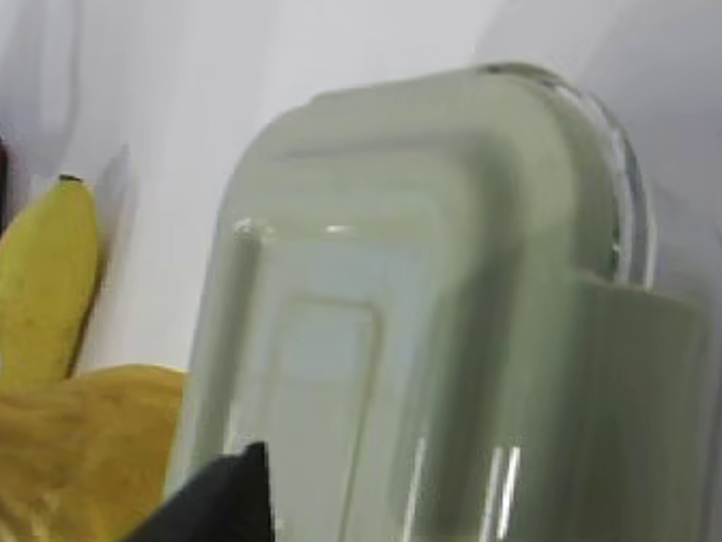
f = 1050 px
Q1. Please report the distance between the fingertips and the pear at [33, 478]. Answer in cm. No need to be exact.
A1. Approximately 16cm

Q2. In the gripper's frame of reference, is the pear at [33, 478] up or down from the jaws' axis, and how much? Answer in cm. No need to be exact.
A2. 7cm down

